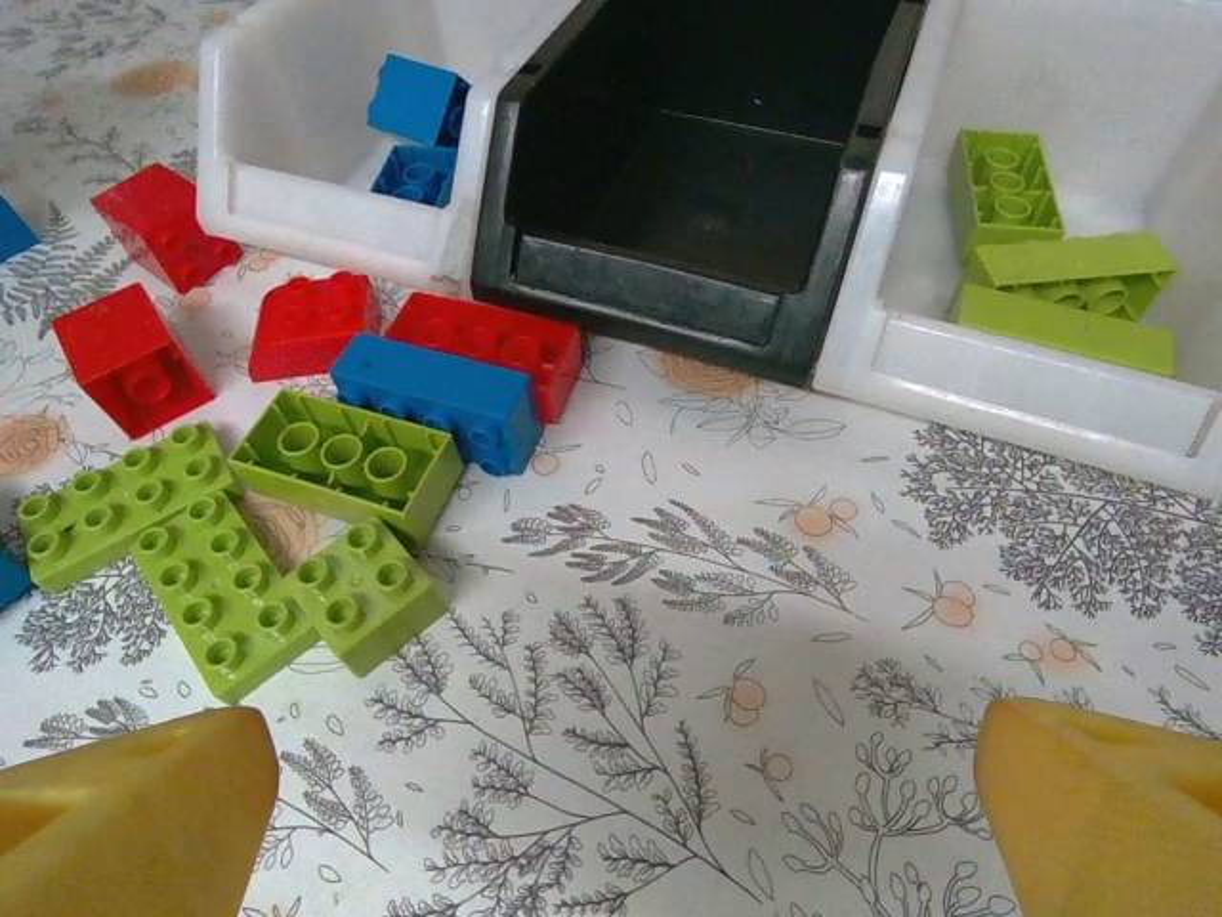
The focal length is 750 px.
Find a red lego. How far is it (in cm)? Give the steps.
Pixel: (146, 209)
Edges: (129, 177), (206, 280)
Apparent size = √((206 − 129)² + (280 − 177)²) = 129 px
Actual size ≈ 5.0 cm
Distance = focal length × actual size ÷ apparent size = 750 × 5.0 ÷ 129 = 29.1 cm
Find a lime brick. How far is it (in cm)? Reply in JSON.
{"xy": [79, 526], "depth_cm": 23.5}
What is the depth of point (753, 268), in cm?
29.8
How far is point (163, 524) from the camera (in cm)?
23.5
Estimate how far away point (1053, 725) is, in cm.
8.0
